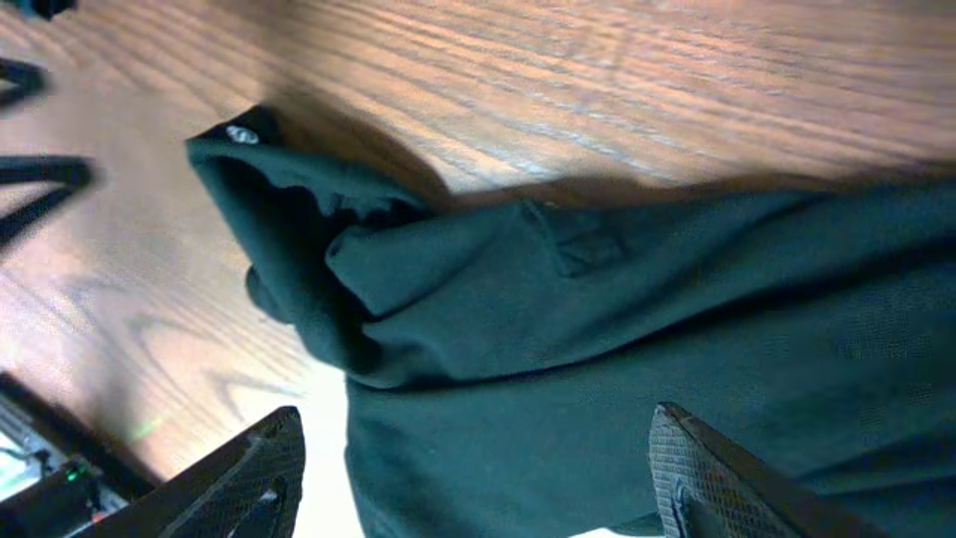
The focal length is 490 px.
Input: Robot self-check: advance 6.8 cm in gripper direction; still short of the black garment at (523,319)?
Output: Yes.
Input: can u tell if the black garment at (523,319) is left or right of gripper
Output: right
